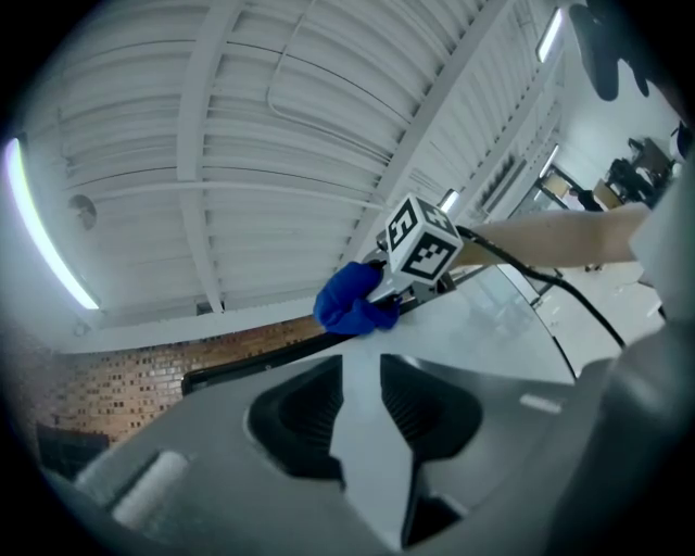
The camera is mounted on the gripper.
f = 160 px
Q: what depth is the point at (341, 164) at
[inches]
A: approximately 45.7 in
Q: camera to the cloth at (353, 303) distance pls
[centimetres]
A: approximately 23.4 cm
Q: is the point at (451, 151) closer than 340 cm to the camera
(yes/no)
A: yes
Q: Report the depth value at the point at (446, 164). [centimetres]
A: approximately 167.6 cm
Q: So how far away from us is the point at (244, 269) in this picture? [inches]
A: approximately 56.7 in
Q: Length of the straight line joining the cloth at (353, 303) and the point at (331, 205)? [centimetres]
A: approximately 139.8 cm
